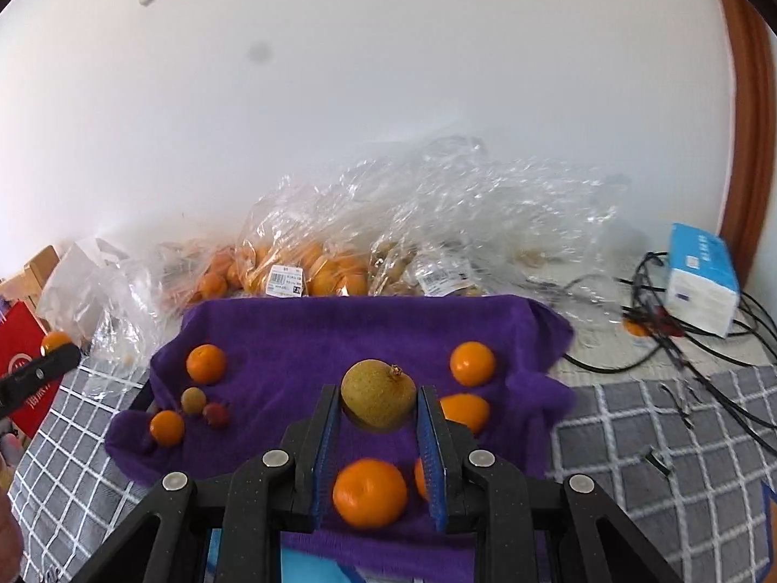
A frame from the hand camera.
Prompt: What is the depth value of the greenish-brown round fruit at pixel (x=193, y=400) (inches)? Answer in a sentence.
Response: Seen from the camera, the greenish-brown round fruit at pixel (x=193, y=400) lies at a depth of 9.9 in.

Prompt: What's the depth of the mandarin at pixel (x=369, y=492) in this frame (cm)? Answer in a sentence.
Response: The mandarin at pixel (x=369, y=492) is at a depth of 16.0 cm.

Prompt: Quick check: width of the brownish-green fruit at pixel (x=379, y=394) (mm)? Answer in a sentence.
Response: Width-wise, the brownish-green fruit at pixel (x=379, y=394) comes in at 26 mm.

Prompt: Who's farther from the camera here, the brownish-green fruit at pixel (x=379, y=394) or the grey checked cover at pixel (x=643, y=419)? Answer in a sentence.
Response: Of the pair the brownish-green fruit at pixel (x=379, y=394) and the grey checked cover at pixel (x=643, y=419), the one farther out is the grey checked cover.

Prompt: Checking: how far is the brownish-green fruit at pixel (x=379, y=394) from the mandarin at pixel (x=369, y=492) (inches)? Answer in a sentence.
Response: Taking depth into account, the brownish-green fruit at pixel (x=379, y=394) and the mandarin at pixel (x=369, y=492) are 3.4 in apart.

